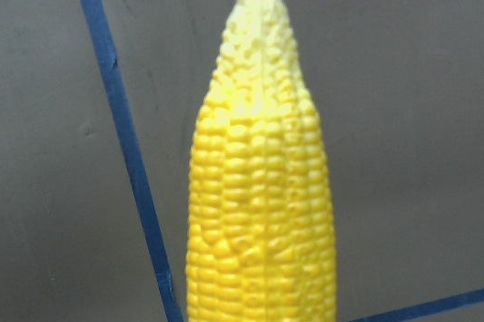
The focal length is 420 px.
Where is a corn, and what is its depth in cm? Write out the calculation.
Location: (261, 259)
Edges: (189, 218), (331, 218)
Span in the image = 331 - 189 = 142 px
Real span ≈ 4.1 cm
Depth = focal length · real span / span in the image = 420 · 4.1 / 142 = 12.1 cm
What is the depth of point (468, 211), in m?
0.27
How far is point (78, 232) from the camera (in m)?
0.25
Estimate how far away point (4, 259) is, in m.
0.25
